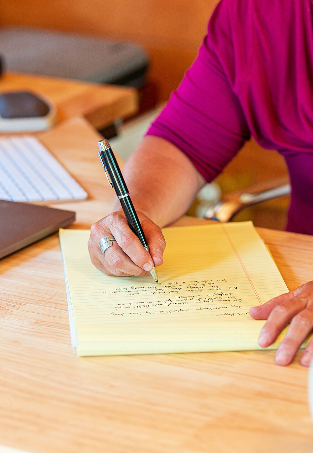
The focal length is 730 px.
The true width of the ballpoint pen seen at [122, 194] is 0.4 inches.
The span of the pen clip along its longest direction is 1.5 inches.
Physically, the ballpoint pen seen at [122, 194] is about 5.9 inches in length.
